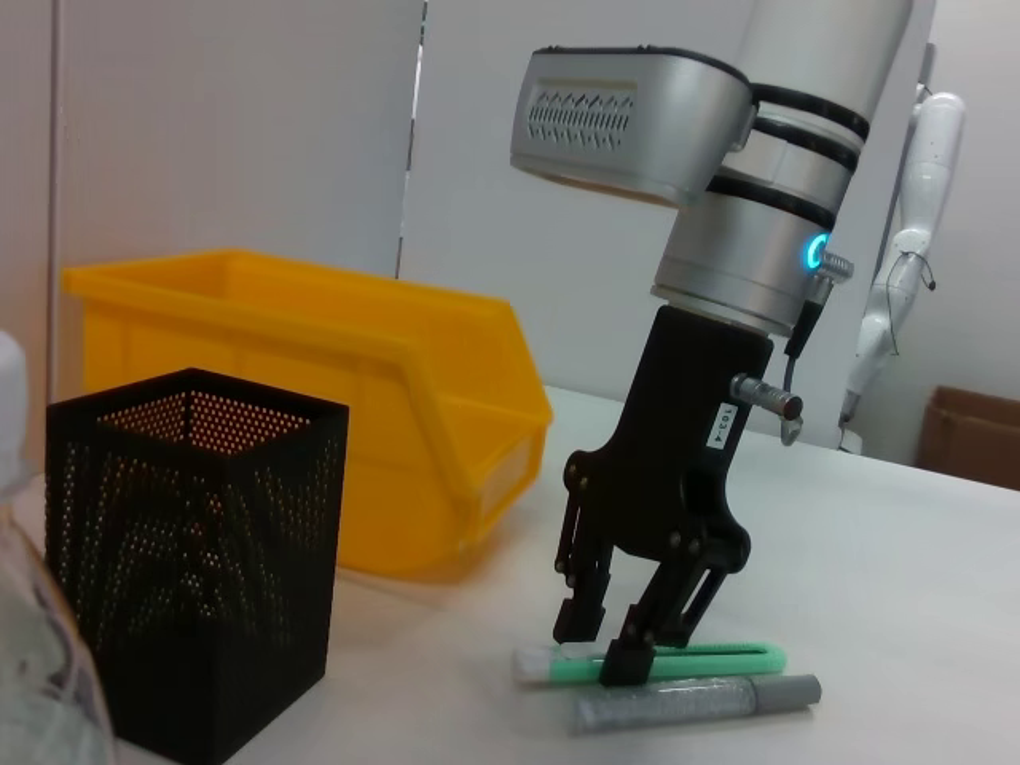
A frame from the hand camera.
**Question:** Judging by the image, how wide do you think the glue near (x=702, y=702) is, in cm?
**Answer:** About 1.7 centimeters across.

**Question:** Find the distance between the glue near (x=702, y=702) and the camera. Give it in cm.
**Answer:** Looks like 38.2 centimeters.

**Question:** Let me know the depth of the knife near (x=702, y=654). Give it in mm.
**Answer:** It's roughly 424 millimeters from the lens.

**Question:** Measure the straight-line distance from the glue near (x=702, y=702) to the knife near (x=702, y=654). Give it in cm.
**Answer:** The distance is about 4.4 centimeters.

